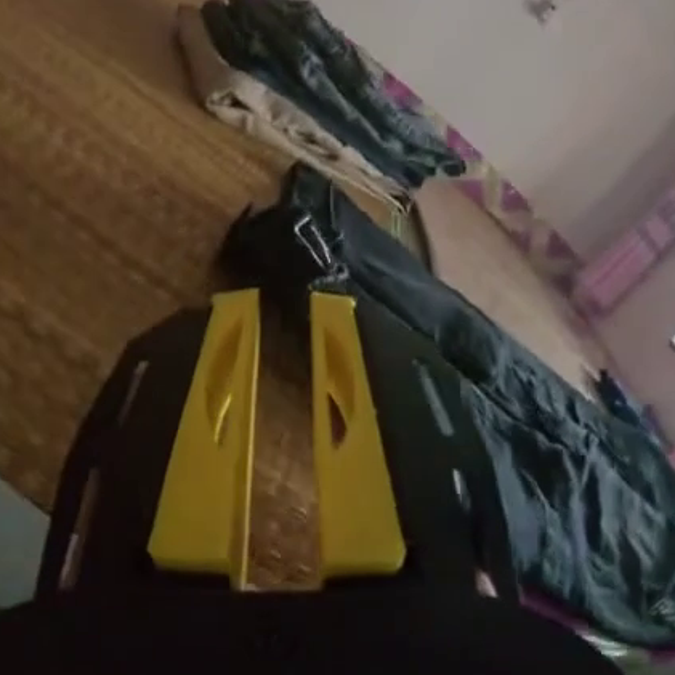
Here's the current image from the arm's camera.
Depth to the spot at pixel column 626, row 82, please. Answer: approx. 1965 mm
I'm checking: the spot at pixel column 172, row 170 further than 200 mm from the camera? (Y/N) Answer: Y
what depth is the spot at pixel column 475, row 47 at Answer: approx. 1956 mm
